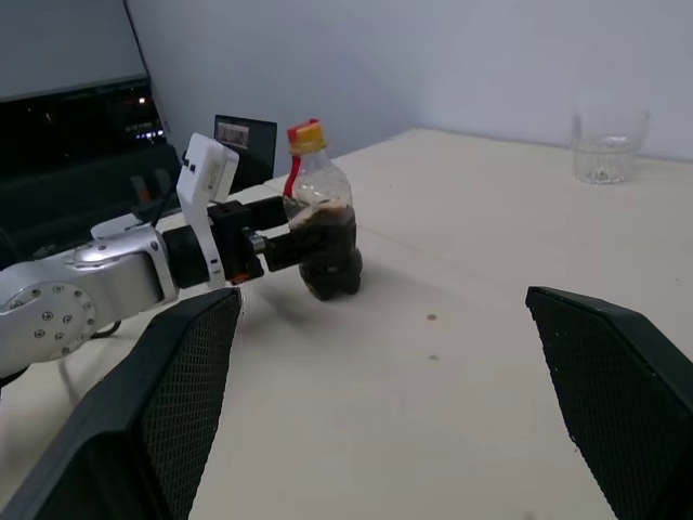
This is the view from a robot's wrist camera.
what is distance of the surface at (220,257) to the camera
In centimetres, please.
It's about 33.5 centimetres away.

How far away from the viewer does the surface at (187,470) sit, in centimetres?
Roughly 6.9 centimetres from the viewpoint.

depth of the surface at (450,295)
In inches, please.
That's 15.6 inches.

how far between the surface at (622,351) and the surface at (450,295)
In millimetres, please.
Around 331 millimetres, point to point.

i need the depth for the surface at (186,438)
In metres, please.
Roughly 0.069 metres from the viewpoint.

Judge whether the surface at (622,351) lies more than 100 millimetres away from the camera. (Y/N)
N

